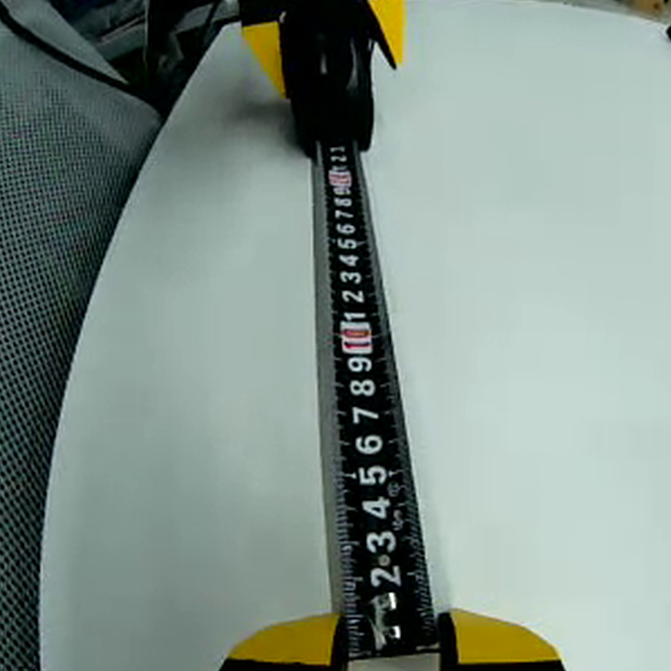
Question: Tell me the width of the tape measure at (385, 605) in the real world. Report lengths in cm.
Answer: ~2.5 cm

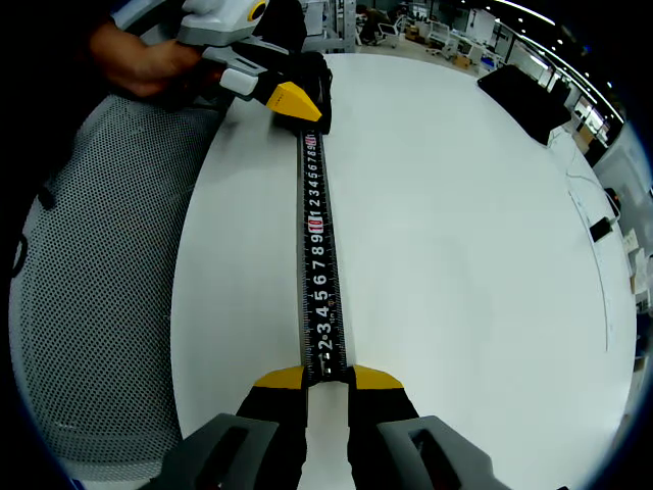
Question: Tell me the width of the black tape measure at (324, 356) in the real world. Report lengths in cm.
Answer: ~2.1 cm

